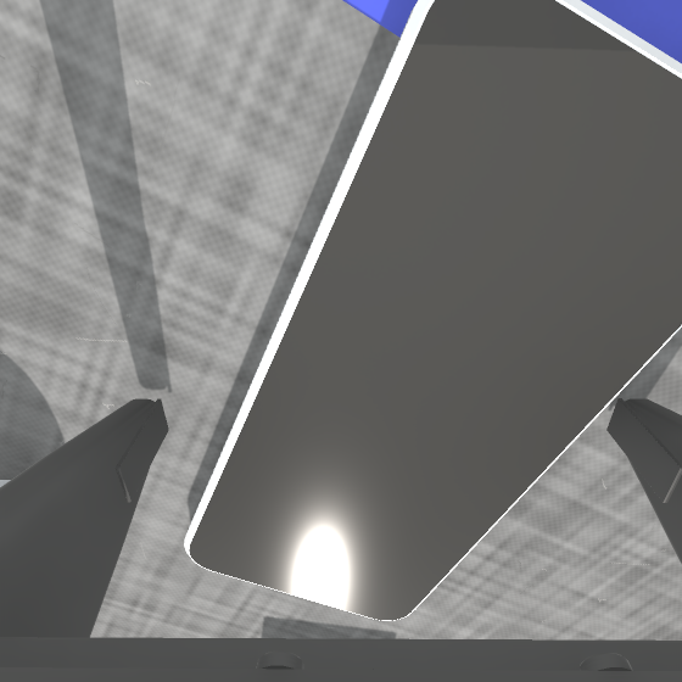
**Question:** Which one is more in the foreground, the spot at (558, 563) or the phone at (457, 303)?
(A) the phone at (457, 303)
(B) the spot at (558, 563)
**Answer:** A

**Question:** The spot at (140, 213) vs the spot at (441, 50): is the first one nearer the camera?
(A) Yes
(B) No
**Answer:** B

**Question:** How much distance separates the camera from the spot at (33, 76)?
(A) 0.03 m
(B) 0.08 m
(C) 0.05 m
(D) 0.02 m
**Answer:** B

**Question:** Estimate the distance that separates the spot at (441, 50) and the phone at (457, 303).
(A) 0.30 m
(B) 0.04 m
(C) 0.08 m
(D) 0.16 m
**Answer:** B

**Question:** Which has the larger depth value, the spot at (6, 375) or the spot at (37, 108)?
(A) the spot at (6, 375)
(B) the spot at (37, 108)
**Answer:** A

**Question:** Determine the distance from the spot at (33, 76) to the spot at (6, 375).
(A) 0.07 m
(B) 0.05 m
**Answer:** A

